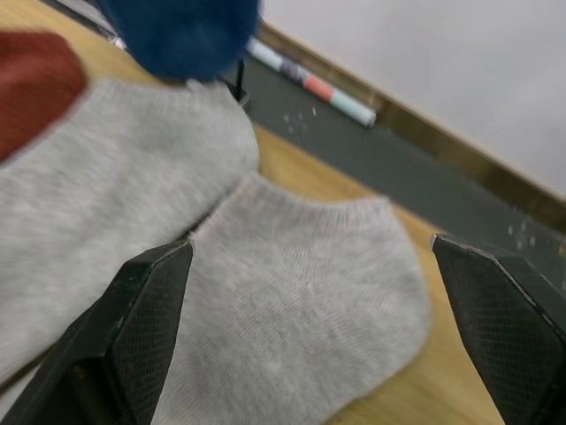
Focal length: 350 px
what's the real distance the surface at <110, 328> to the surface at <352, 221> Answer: 5.5 inches
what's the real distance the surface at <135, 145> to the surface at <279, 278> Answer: 4.4 inches
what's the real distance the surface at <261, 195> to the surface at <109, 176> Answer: 3.2 inches
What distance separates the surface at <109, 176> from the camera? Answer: 7.1 inches
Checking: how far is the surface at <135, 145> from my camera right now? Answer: 7.7 inches
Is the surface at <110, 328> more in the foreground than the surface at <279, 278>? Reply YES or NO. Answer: YES
